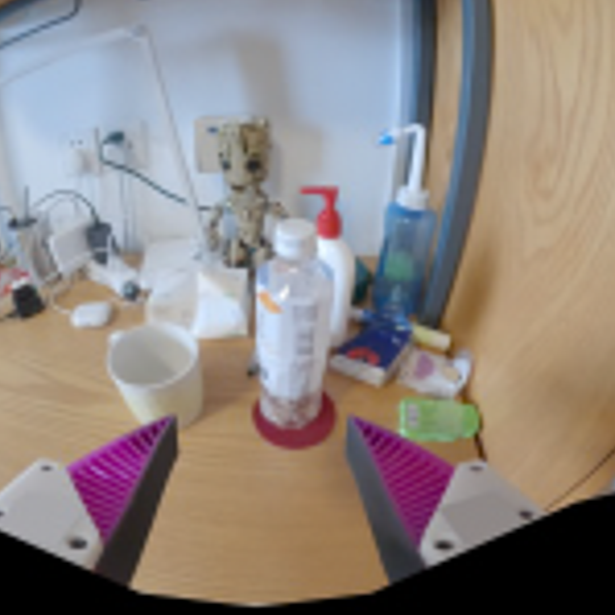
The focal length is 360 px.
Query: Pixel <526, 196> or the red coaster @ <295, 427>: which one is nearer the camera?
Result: pixel <526, 196>
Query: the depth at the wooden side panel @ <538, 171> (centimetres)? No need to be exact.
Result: approx. 23 centimeters
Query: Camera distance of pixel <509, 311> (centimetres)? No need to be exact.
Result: approx. 30 centimeters
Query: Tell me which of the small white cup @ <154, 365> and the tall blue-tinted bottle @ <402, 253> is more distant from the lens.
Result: the tall blue-tinted bottle
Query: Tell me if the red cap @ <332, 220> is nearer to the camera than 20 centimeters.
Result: nope
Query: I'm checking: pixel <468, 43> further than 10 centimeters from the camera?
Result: yep
